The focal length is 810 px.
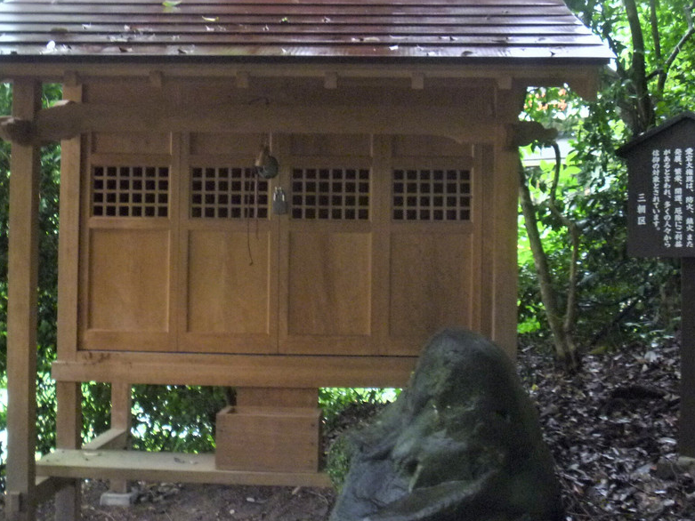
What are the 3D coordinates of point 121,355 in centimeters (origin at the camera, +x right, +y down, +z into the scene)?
(-148, 62, 544)

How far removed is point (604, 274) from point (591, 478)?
2979 mm

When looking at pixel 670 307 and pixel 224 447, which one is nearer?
pixel 224 447

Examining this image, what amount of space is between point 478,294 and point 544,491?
1358 mm

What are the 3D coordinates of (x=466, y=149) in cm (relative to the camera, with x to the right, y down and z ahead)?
(78, -72, 523)

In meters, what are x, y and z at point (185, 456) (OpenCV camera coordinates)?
(-1.08, 1.31, 5.53)

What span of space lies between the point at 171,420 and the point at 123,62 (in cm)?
613

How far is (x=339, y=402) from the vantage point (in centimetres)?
1012

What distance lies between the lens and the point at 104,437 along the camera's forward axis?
643cm

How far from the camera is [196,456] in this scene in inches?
218

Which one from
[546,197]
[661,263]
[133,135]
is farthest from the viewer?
[546,197]

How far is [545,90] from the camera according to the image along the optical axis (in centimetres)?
852

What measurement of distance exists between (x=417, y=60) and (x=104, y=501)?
5023mm

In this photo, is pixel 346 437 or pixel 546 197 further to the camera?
pixel 546 197

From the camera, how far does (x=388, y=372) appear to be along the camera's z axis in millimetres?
5200

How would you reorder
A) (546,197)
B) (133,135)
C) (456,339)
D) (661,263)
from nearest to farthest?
(456,339), (133,135), (661,263), (546,197)

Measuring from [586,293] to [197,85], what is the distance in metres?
5.02

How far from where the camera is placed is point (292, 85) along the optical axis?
5381mm

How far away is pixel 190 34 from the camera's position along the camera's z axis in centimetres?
483

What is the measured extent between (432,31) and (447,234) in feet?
4.19

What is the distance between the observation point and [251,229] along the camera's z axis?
5.37 metres

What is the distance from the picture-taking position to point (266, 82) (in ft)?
17.6

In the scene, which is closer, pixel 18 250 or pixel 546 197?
pixel 18 250
